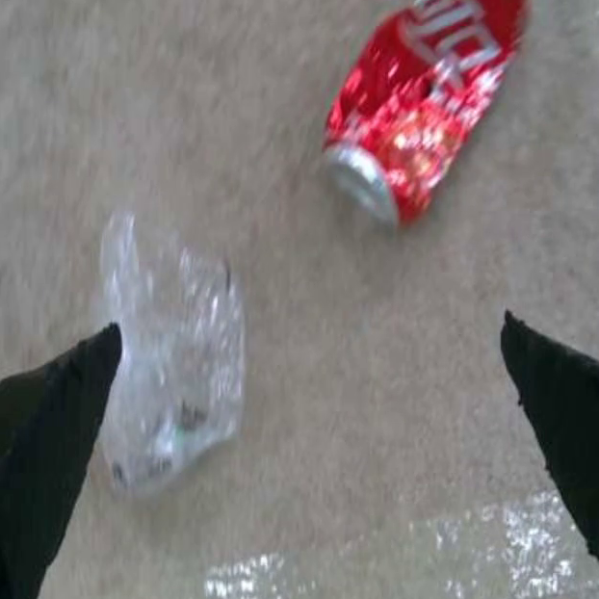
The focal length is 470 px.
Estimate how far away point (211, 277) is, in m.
0.317
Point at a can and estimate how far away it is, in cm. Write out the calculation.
Location: (420, 102)
Edge pixels: (362, 50), (478, 122)
Span in the image = sqrt((478 - 362)**2 + (122 - 50)**2) = 137 px
Actual span ~ 7.4 cm
Distance from the camera = focal length * actual span / span in the image = 470 * 7.4 / 137 = 25.4 cm
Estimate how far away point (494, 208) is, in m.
0.286
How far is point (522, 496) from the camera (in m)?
0.266
